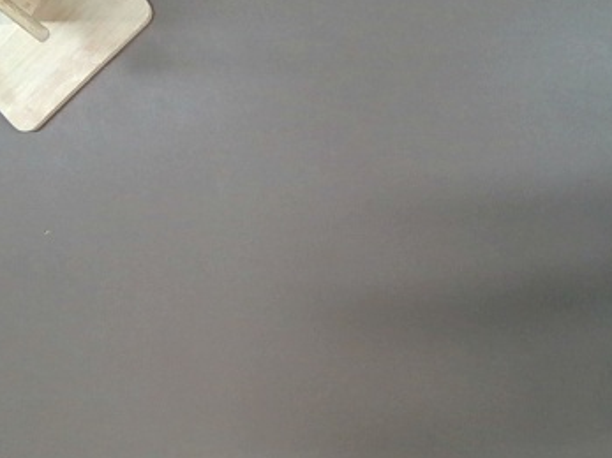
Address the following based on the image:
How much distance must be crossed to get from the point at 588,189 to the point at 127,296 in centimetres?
42.3

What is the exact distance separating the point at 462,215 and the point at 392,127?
0.329ft

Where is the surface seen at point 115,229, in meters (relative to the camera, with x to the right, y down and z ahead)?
(-0.174, 0.001, 0.613)

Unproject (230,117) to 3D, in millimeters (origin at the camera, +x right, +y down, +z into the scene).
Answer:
(-68, -98, 602)

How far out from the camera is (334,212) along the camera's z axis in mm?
615

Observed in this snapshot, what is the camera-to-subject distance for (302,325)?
62.8 cm

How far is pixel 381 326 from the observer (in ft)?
2.06

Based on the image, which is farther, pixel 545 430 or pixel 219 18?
pixel 545 430

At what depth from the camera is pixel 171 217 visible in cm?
61.2

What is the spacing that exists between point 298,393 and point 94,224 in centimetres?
24.5

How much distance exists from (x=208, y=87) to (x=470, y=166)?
0.784ft

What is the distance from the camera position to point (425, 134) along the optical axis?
1.996 ft

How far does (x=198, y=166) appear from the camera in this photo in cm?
60.7

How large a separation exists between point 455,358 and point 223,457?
0.24 meters

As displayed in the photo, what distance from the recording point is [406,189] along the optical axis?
61.4 cm

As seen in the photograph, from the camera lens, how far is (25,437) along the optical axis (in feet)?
2.09

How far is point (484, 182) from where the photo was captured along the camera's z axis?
0.61 m

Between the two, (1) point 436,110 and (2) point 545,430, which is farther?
(2) point 545,430

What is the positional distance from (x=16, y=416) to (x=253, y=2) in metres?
0.44

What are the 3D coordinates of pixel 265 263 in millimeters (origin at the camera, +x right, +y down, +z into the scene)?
(-38, 32, 620)
